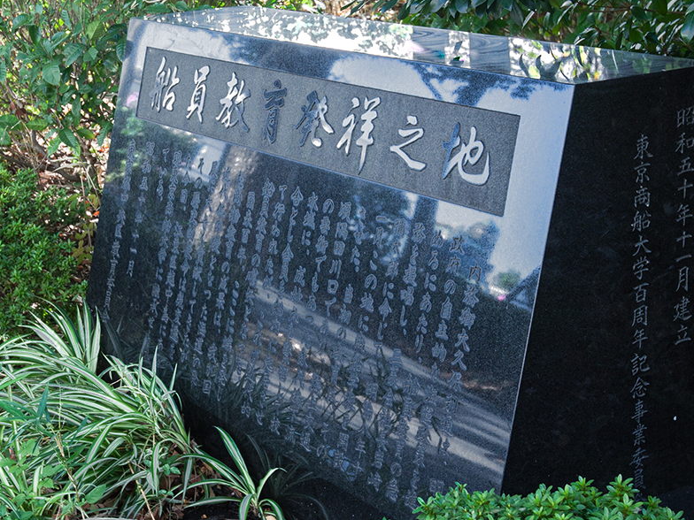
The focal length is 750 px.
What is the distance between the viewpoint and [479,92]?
2.08m

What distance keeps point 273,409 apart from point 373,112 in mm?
1107

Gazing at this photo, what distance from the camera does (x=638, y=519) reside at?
1.56 meters

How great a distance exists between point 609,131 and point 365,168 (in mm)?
760

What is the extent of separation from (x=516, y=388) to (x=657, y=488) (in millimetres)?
709

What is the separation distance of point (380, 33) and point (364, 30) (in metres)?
0.09

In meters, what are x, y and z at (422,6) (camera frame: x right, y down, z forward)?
(0.32, -1.07, 3.17)

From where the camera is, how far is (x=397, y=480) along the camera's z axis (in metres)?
2.29

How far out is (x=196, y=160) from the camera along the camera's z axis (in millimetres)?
3038

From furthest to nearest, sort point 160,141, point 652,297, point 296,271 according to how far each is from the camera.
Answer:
point 160,141 > point 296,271 > point 652,297

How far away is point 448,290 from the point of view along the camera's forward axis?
2.14 meters

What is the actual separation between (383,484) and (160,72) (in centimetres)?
200

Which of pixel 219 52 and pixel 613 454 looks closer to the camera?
pixel 613 454

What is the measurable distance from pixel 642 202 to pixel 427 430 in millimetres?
882

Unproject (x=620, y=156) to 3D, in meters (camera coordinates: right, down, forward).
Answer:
(0.72, -0.27, 1.97)

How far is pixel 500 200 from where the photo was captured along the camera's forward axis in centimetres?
201

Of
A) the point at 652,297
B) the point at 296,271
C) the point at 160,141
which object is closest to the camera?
the point at 652,297

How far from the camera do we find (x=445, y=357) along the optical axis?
84.8 inches

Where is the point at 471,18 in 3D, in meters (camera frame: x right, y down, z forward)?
(0.56, -1.09, 3.36)

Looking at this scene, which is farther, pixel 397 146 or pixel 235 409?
pixel 235 409

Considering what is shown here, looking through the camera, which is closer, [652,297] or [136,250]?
[652,297]

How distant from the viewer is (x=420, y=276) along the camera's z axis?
87.0 inches

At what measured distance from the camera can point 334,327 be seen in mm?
2460
